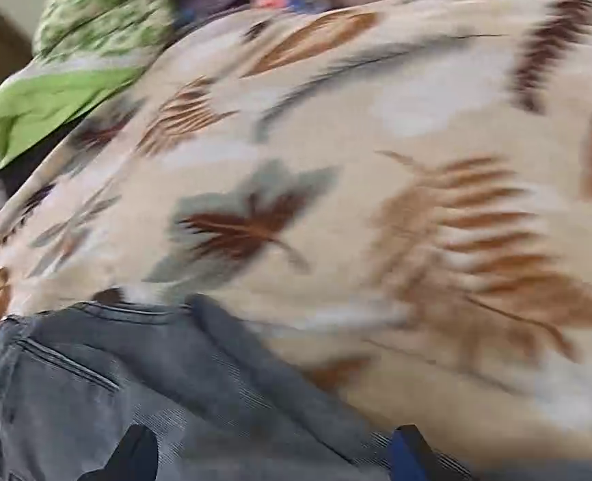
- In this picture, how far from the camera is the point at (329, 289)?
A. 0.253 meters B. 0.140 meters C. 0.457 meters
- A
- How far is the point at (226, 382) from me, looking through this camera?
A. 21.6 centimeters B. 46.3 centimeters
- A
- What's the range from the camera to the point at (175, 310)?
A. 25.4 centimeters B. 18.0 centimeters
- A
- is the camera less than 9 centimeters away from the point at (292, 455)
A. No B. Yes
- A
